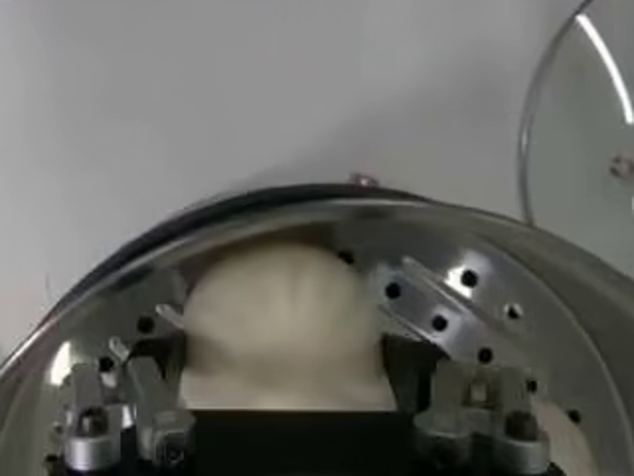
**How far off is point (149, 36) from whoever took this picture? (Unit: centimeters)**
39.4

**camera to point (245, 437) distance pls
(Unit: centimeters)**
15.7

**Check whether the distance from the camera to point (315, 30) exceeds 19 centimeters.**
yep

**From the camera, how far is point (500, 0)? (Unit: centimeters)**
44.2

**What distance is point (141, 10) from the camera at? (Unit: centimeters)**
39.1

